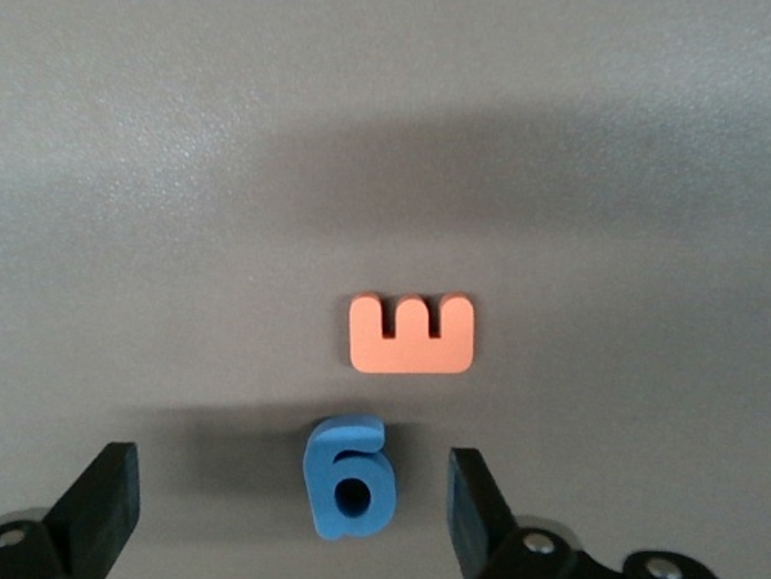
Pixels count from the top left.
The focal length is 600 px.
To center on the blue letter at (347,476), the arm must translate right.
The blue letter at (347,476) appears at a camera distance of sixteen centimetres.
